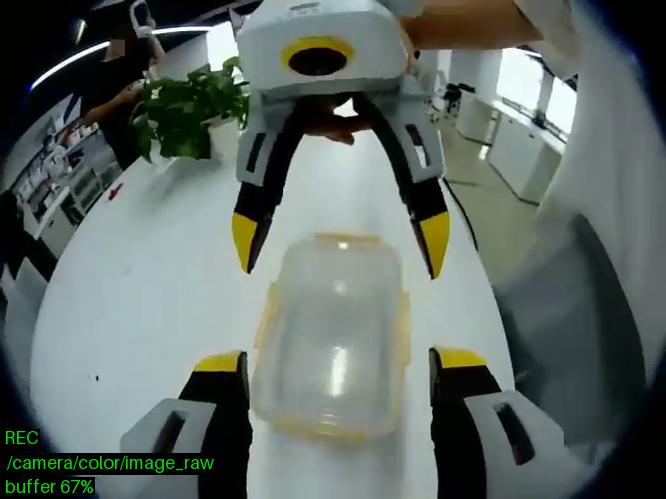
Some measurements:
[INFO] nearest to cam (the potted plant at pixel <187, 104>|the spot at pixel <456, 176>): the potted plant at pixel <187, 104>
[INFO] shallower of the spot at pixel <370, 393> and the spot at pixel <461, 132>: the spot at pixel <370, 393>
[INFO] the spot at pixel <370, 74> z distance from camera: 74 millimetres
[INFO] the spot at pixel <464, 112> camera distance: 2580 millimetres
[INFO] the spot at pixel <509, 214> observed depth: 1687 millimetres
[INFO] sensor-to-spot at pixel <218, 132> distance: 394 millimetres
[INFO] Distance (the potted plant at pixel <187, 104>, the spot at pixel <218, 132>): 107 millimetres
